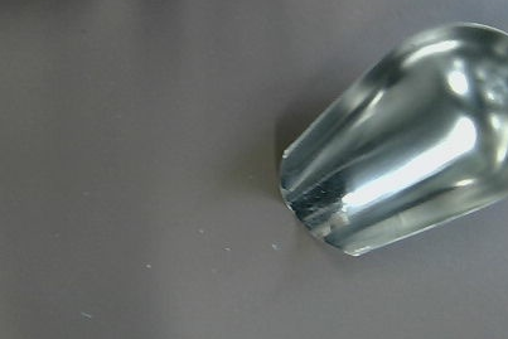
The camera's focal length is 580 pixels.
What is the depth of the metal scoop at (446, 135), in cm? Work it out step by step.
Physical size ≈ 9.9 cm
Opposite edges: (408, 40), (475, 209)
Size in pixels = √((475 − 408)² + (209 − 40)²) = 182 px
Distance from the camera = focal length × physical size / size in pixels = 580 × 9.9 / 182 = 31.5 cm
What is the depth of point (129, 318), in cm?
34.4
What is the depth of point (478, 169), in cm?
31.5
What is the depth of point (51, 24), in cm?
35.0
